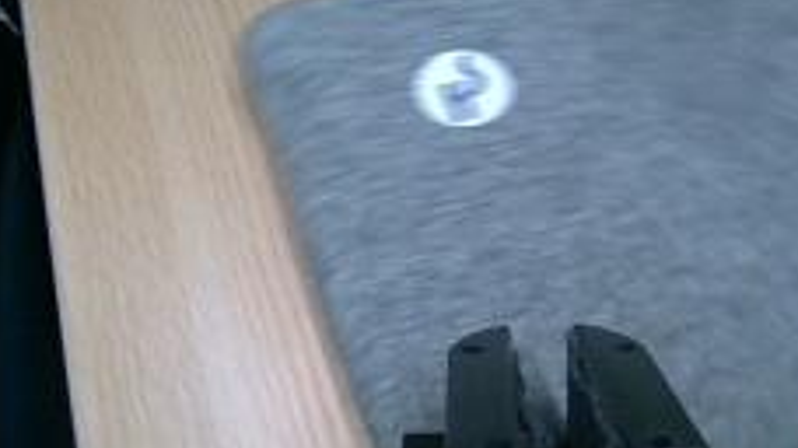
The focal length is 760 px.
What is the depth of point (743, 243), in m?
0.18
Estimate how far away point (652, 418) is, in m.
0.08
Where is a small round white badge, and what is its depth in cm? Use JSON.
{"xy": [463, 89], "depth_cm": 19.9}
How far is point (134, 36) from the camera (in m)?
0.21
